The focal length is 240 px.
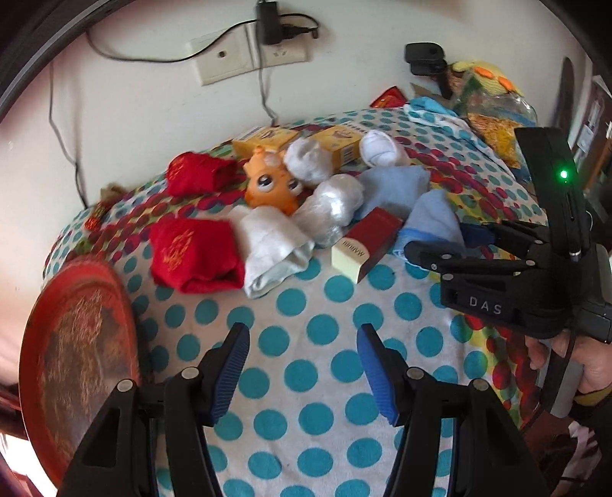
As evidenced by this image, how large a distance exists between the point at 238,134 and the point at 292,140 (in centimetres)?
13.2

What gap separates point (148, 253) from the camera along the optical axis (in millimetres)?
237

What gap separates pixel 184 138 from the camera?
313 mm

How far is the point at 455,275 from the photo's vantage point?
0.12 metres

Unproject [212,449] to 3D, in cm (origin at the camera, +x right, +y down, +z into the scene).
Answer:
(-6.8, 14.0, 12.7)

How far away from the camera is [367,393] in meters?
0.14

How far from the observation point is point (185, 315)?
0.19 metres

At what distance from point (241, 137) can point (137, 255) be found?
0.707 feet

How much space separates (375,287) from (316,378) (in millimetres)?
87

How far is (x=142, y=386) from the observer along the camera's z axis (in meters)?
0.07

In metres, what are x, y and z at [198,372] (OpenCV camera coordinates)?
(-0.037, 0.039, 0.072)

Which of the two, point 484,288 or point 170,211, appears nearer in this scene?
point 484,288

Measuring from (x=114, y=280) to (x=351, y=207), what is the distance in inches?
9.05

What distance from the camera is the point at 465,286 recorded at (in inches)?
4.18

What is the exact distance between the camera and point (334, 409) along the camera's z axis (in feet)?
0.46

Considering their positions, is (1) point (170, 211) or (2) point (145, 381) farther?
(1) point (170, 211)

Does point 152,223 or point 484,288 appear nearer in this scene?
point 484,288

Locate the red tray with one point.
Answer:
(76, 356)
